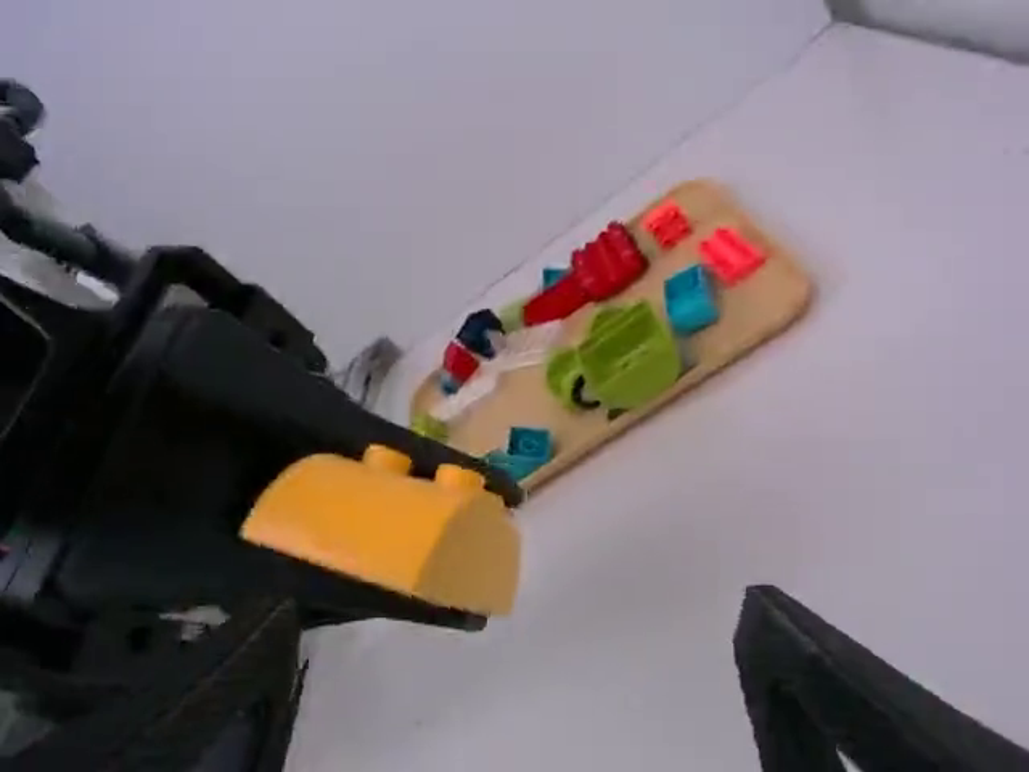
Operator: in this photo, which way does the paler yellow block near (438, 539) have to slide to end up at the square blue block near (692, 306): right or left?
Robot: Right
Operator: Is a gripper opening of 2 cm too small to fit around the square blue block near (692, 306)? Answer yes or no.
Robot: Yes
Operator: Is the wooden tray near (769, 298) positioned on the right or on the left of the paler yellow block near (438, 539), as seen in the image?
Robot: Right
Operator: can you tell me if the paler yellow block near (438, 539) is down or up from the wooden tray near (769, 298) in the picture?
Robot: Down
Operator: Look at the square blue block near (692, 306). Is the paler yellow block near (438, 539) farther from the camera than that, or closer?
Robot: Closer
